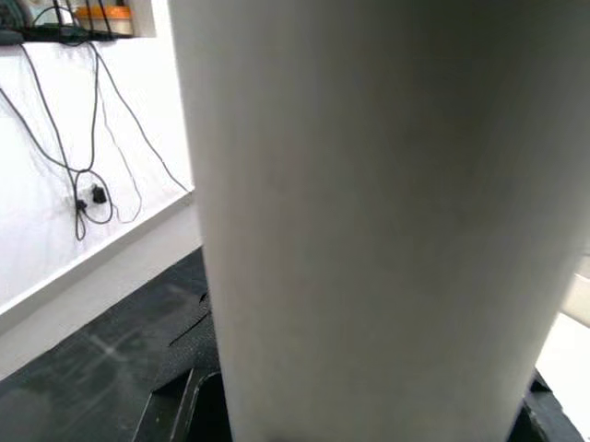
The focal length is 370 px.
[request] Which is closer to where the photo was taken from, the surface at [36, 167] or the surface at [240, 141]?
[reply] the surface at [240, 141]
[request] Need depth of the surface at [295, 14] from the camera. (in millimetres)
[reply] 35 millimetres
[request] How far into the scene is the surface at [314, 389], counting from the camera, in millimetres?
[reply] 55 millimetres
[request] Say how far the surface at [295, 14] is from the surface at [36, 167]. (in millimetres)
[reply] 1406 millimetres
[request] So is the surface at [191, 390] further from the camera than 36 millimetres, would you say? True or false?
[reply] true
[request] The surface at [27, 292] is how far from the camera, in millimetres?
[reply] 1198 millimetres
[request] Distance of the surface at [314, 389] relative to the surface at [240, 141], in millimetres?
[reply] 38 millimetres
